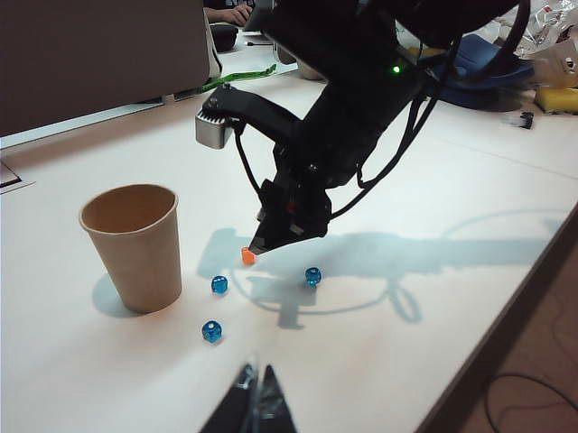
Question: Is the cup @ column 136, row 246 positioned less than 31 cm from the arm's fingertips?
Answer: yes

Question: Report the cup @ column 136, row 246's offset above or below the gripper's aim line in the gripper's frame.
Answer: 8.8 cm down

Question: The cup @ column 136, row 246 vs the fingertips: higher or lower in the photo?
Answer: higher

